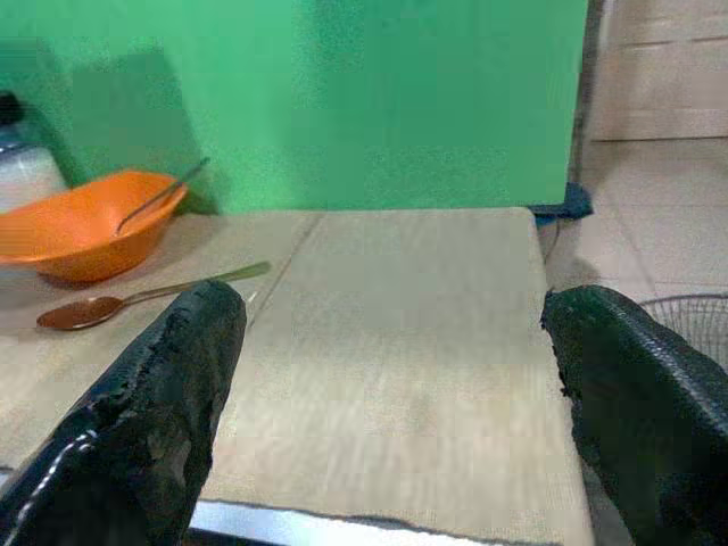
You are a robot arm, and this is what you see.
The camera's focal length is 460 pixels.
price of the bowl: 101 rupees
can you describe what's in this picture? two dark gripper fingers reach over a beige surface with an orange bowl, a spoon and part of a container on the left, and a green panel stands behind them.
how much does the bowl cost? the bowl costs 101 rupees.
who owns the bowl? can't tell from the photo
Tell me if the orange bowl near (80, 234) is nearer to the camera than 40 in. yes
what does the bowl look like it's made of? probably plastic
Check the photo: how much farther is pixel (367, 179) than pixel (397, 394)? Answer in inches. 7.8 in
